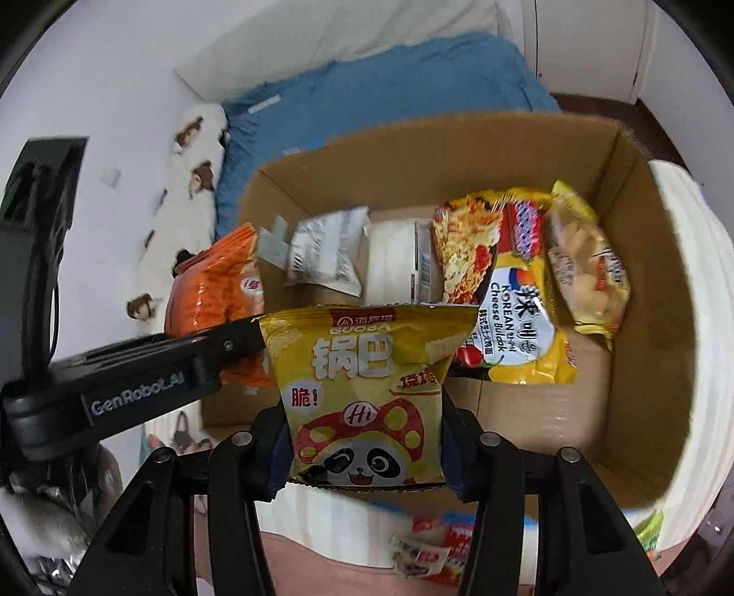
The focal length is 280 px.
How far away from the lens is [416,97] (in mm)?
693

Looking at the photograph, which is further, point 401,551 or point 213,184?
point 213,184

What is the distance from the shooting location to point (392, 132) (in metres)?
0.18

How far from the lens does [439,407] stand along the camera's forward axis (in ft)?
0.27

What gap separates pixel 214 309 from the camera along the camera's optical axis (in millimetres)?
127

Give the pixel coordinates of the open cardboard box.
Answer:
(642, 321)

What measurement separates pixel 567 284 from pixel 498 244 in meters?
0.06

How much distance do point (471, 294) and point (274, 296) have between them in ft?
0.60

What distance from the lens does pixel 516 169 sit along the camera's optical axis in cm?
18.4

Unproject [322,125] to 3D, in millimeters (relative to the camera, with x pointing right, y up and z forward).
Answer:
(-145, 619, 800)

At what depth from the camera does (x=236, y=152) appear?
918mm

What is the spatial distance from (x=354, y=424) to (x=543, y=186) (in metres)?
0.23

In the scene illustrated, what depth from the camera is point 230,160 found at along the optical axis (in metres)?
0.92

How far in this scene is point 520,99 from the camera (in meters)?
0.56

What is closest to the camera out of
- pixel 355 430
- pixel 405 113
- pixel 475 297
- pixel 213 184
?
pixel 355 430

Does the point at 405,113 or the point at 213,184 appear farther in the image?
the point at 213,184

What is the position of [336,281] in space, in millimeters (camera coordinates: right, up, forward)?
(-27, 26, 256)

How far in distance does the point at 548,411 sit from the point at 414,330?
17.3 centimetres
